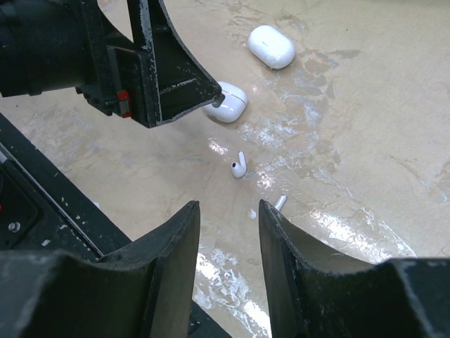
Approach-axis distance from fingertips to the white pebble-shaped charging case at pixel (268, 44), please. about 9.9 in
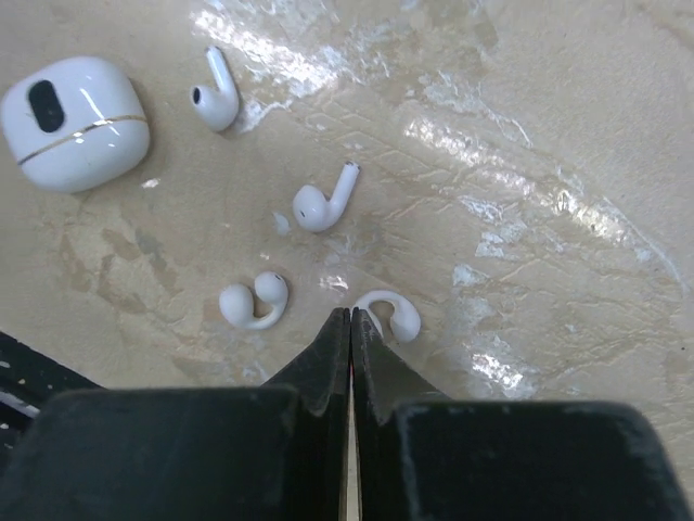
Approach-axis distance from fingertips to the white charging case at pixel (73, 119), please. about 2.3 in
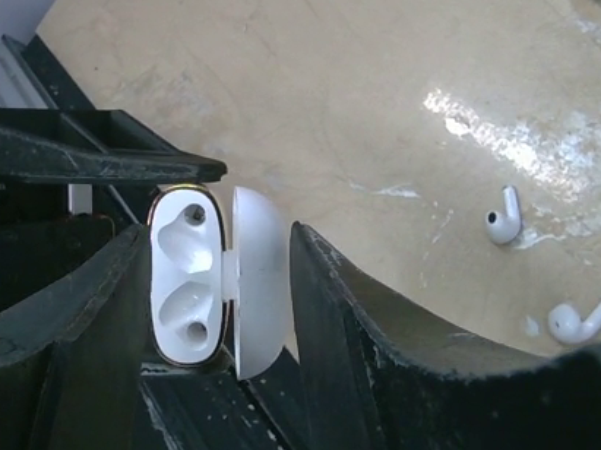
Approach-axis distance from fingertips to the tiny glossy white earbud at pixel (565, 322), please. about 1.3 in
